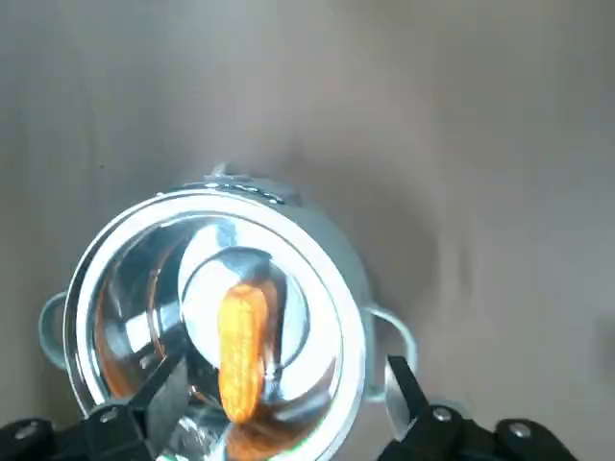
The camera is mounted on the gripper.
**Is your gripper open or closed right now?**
My gripper is open, with its two jaws spread apart.

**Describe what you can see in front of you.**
I see a round, shiny pot with a handle on each side, on a plain greyish-brown surface. A long orange object is in or on the pot, and its colour shows in the reflections around it. My two dark gripper jaws reach in from the bottom of the view.

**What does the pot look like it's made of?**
Shiny metal, perhaps stainless steel

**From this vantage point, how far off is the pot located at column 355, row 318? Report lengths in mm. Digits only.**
251

